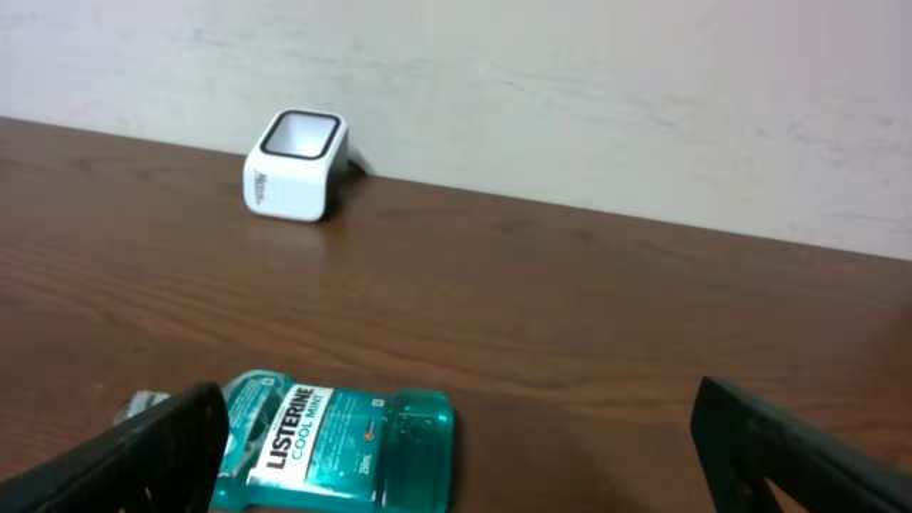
tool tip to the scanner located at (297, 163) along axis: 38.5 cm
gripper translation to the bottle located at (342, 442): left 5.4 cm / down 10.8 cm / forward 9.7 cm
the scanner located at (297, 163) side relative to gripper (left/right): left
